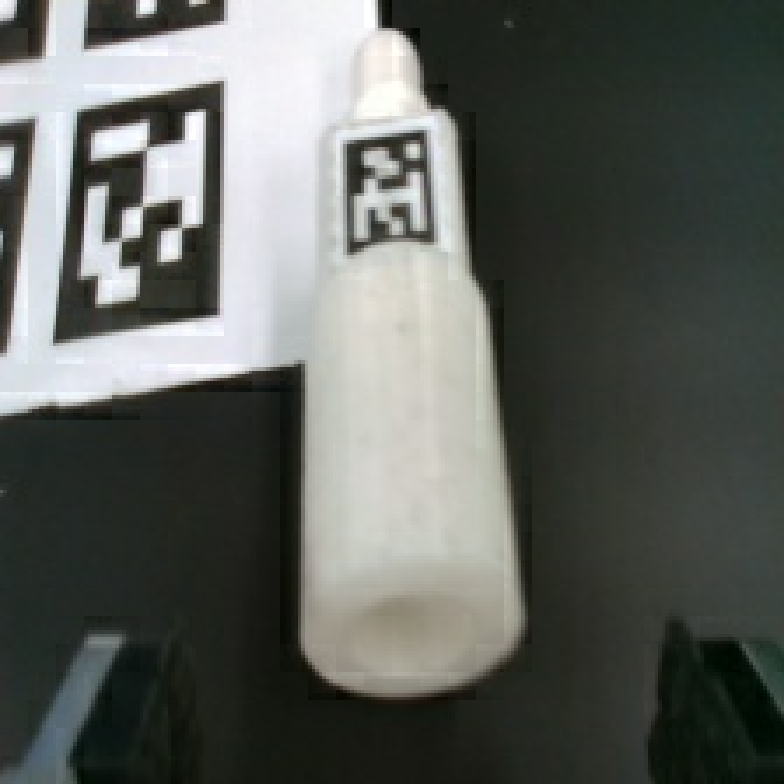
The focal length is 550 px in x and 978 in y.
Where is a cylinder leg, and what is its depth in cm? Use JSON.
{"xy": [404, 421], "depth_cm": 9.9}
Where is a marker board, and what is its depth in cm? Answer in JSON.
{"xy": [106, 211], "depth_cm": 16.8}
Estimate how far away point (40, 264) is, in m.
0.165
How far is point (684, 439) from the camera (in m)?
0.141
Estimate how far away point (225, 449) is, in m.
0.148
